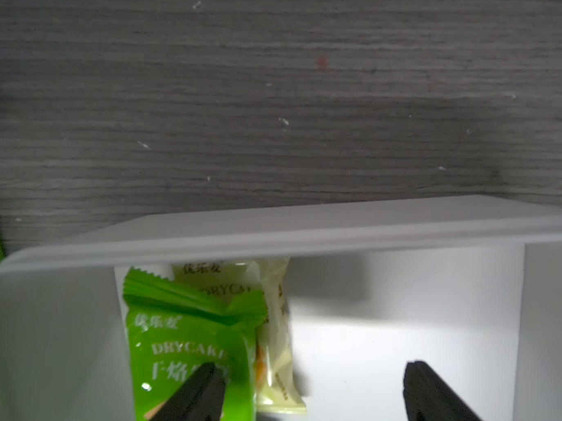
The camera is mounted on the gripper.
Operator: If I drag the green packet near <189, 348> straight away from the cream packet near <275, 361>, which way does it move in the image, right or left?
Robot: Left
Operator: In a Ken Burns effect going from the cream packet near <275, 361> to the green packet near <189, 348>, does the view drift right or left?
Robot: Left
